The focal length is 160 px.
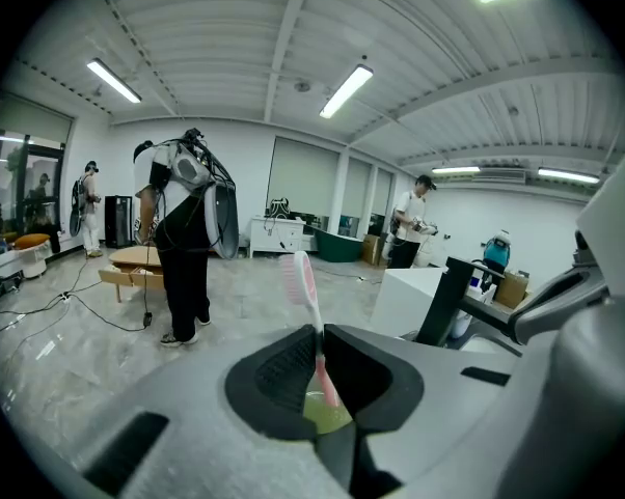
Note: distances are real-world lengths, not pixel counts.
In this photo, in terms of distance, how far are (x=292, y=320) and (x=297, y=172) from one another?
3138mm

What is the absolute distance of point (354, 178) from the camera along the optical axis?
382.5 cm

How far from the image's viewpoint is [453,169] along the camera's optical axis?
8.530 ft

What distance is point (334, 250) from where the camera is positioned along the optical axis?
10.868 ft

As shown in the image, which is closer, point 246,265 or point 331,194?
point 246,265

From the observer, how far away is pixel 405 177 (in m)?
4.109

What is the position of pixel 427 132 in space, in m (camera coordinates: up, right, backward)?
(2.232, 2.148, -2.123)

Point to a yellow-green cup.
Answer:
[323,412]

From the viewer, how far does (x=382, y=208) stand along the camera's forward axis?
429.1cm

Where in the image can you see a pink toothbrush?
[303, 284]

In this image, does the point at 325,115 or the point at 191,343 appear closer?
the point at 191,343

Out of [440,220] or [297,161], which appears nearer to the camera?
[297,161]

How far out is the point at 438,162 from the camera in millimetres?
2740

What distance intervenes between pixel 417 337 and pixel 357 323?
1395 millimetres

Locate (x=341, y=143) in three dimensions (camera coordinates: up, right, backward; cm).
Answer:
(263.3, 69.1, -341.6)

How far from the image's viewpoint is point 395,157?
362.3 cm

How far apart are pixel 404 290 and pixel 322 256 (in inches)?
93.29

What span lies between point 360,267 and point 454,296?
10.609ft

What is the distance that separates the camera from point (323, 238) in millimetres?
3350
